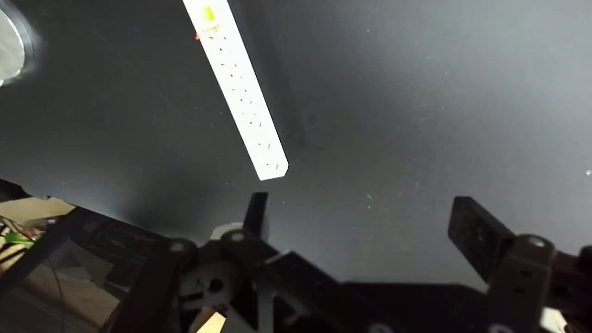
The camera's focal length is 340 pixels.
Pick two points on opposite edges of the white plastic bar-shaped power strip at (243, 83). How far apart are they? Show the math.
Real span ≈ 6.1 cm
Edges: (222, 92), (256, 78)
Apparent span = sqrt((256 - 222)^2 + (92 - 78)^2) = 37 px
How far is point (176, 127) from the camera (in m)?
0.640
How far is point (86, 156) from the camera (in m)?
0.712
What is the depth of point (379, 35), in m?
0.504
